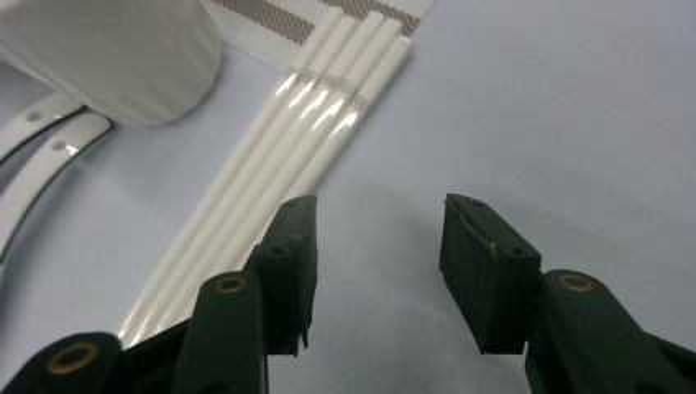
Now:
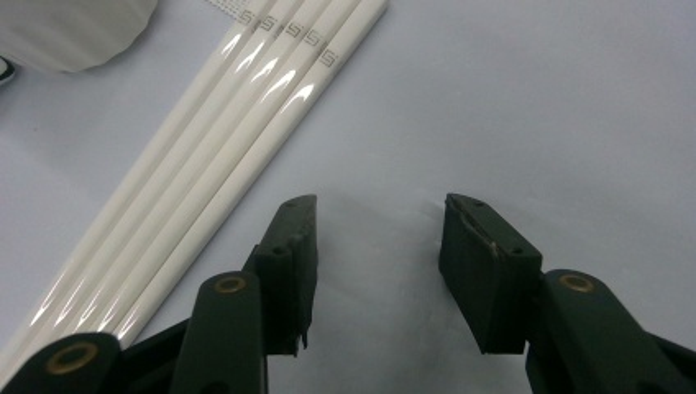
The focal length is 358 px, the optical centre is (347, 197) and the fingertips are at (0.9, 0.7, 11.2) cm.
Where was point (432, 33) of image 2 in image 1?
[452, 73]
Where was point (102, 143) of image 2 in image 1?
[177, 181]
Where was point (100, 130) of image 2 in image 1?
[176, 171]
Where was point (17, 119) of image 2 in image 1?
[114, 164]
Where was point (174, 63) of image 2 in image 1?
[234, 113]
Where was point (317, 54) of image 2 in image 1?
[350, 100]
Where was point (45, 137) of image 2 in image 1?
[134, 178]
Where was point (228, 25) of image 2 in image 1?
[277, 79]
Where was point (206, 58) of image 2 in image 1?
[259, 107]
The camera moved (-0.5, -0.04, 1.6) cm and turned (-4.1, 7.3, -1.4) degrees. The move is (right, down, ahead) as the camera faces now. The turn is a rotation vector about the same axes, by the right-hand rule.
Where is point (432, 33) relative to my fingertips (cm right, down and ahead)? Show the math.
Same point in image 1: (452, 73)
Lens distortion: small
Without the rotation = (452, 73) rotated by (4.1, -7.3, 1.4) degrees = (409, 50)
Disparity in x = 409 - 432 = -23 px
Pixels from centre = 409 - 347 = 62 px
Depth = (focal length * move right - pixels from centre * move ahead) / disparity = (358 * (-0.5) - 62 * 1.6) / (-23) = (-179 - 99.2) / (-23) = -278.2 / (-23) = 12.1 cm
Right of the camera = (x - centre x) * depth / focal length = (432 - 347) * 12.1 / 358 = 2.9 cm
Down from the camera = (y - centre y) * depth / focal length = (33 - 197) * 12.1 / 358 = -5.5 cm
Offset = (right, down, depth) - fingertips = (2.9, -5.5, 12.1) - (0.9, 0.7, 11.2) = (2.0, -6.2, 0.9) cm
Would closing now pinch that exact spot? no
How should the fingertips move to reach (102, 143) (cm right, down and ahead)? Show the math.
Same point in image 1: (177, 181)
Lens distortion: small
Without the rotation = (177, 181) rotated by (4.1, -7.3, 1.4) degrees = (117, 148)
Disparity in x = 117 - 102 = 15 px
Pixels from centre = 117 - 347 = -230 px
Depth = (focal length * move right - pixels from centre * move ahead) / disparity = (358 * (-0.5) - (-230) * 1.6) / 15 = (-179 - (-368)) / 15 = 189 / 15 = 12.6 cm
Right of the camera = (x - centre x) * depth / focal length = (102 - 347) * 12.6 / 358 = -8.6 cm
Down from the camera = (y - centre y) * depth / focal length = (143 - 197) * 12.6 / 358 = -1.9 cm
Offset = (right, down, depth) - fingertips = (-8.6, -1.9, 12.6) - (0.9, 0.7, 11.2) = (-9.5, -2.6, 1.4) cm
Would closing now pinch that exact spot? no
